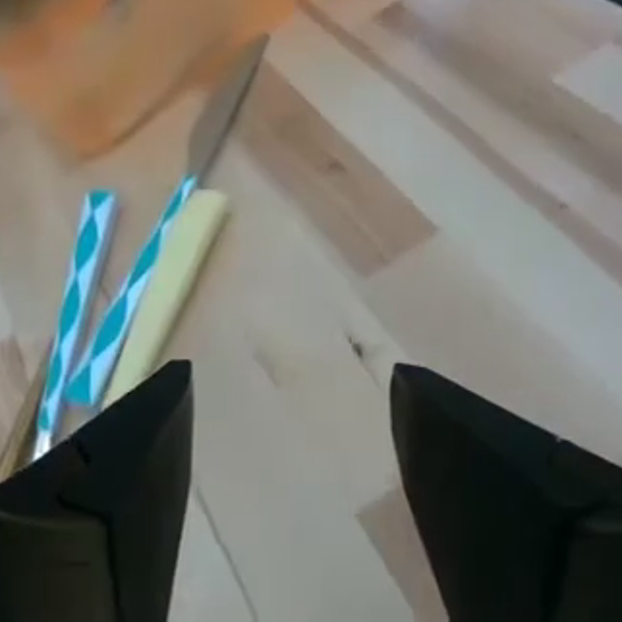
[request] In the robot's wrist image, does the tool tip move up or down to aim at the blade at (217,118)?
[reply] Up
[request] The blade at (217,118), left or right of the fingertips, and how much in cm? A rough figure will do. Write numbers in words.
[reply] Left two centimetres
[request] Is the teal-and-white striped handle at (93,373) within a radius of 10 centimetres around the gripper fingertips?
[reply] No
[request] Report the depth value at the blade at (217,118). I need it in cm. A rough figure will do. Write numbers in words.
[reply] Thirty-two centimetres
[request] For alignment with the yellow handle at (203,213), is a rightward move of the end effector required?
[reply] No
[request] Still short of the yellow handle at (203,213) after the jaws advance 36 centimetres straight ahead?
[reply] No
